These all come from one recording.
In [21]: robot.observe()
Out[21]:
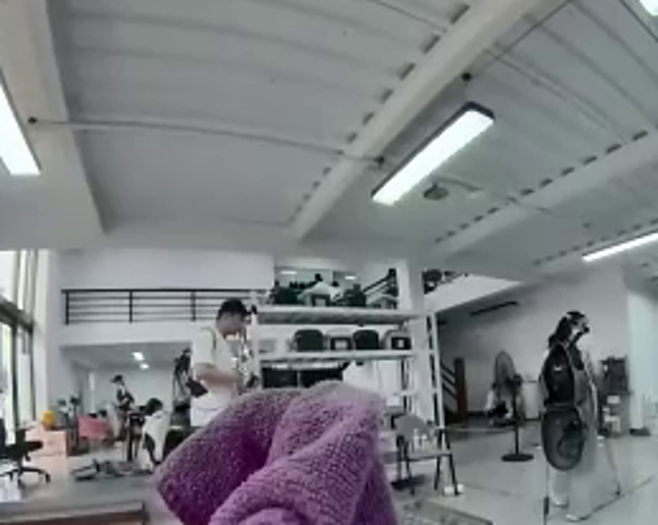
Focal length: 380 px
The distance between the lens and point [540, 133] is 2.88 m.
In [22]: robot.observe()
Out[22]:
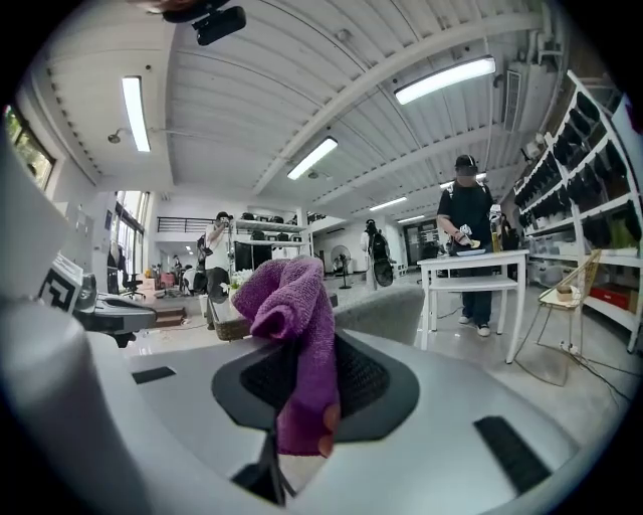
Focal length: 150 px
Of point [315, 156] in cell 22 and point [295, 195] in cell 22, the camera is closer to point [315, 156] in cell 22.
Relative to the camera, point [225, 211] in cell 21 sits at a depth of 3.97 m.
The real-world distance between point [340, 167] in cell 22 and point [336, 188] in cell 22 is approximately 0.97 m.
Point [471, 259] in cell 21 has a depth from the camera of 5.07 m.
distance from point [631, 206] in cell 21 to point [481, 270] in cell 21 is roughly 2.03 m
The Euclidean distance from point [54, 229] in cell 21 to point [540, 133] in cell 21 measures 4.30 m.
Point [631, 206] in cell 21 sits 3.86 m from the camera.
